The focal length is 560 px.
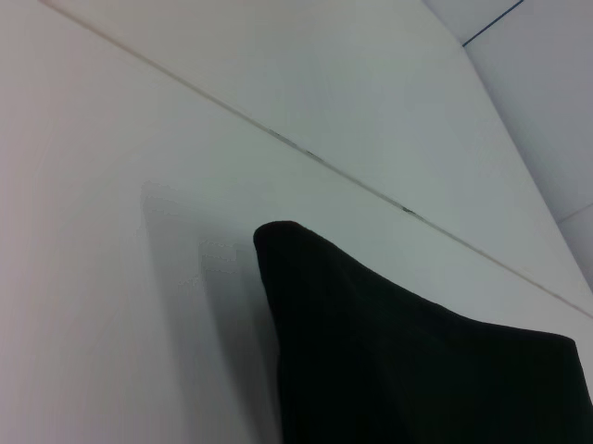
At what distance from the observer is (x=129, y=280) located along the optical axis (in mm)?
199

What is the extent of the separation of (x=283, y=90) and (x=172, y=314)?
21.4 centimetres

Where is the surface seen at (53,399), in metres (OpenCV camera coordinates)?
(-0.065, 0.048, 0.158)

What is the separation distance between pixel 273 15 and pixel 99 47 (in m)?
0.208

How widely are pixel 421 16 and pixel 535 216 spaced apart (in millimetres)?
369

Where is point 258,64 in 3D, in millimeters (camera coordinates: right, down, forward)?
(-20, -106, 370)

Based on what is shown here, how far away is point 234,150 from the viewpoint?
0.963 ft

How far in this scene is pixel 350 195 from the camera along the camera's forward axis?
365mm

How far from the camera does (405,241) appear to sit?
388mm

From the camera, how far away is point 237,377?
0.211 metres

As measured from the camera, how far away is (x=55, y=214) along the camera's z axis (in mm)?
191

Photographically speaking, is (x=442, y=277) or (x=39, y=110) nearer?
(x=39, y=110)

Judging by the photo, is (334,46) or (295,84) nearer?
(295,84)

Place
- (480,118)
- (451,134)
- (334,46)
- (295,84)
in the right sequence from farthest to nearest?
(480,118) → (451,134) → (334,46) → (295,84)

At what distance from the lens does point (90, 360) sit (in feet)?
0.564

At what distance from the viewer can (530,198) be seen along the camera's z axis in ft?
2.420

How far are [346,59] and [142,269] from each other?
0.358 metres
